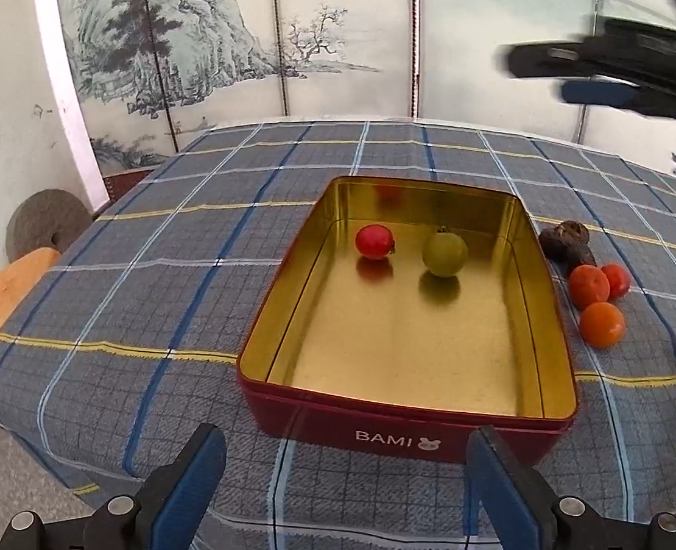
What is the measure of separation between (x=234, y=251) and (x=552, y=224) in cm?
33.8

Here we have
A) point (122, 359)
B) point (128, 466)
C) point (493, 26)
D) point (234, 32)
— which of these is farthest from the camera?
point (234, 32)

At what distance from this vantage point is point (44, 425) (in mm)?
203

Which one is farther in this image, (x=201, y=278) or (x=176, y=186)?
(x=176, y=186)

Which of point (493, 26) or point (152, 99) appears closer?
point (493, 26)

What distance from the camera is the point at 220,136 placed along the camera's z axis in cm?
66.1

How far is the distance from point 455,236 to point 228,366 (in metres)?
0.198

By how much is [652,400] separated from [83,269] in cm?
54.8

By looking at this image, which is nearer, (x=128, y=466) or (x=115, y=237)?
(x=128, y=466)

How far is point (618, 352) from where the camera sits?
0.737 ft

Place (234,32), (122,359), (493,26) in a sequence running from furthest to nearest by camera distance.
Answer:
(234,32) > (493,26) > (122,359)

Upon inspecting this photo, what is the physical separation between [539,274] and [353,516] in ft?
0.649

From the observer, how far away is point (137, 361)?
245 mm

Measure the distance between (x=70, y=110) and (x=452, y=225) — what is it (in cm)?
177.2

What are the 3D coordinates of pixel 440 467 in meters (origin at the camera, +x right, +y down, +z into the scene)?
(0.055, 0.102, 0.176)

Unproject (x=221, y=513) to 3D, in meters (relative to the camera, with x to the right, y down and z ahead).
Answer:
(-0.065, 0.127, 0.166)

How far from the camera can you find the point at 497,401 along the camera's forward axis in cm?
20.6

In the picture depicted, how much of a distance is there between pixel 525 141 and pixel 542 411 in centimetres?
57.3

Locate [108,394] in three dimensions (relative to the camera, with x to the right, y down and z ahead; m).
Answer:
(-0.165, 0.080, 0.221)

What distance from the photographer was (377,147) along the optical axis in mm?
543

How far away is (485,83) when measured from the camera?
87.9cm

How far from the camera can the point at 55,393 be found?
0.221 m

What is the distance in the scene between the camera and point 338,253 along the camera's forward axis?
0.330 metres
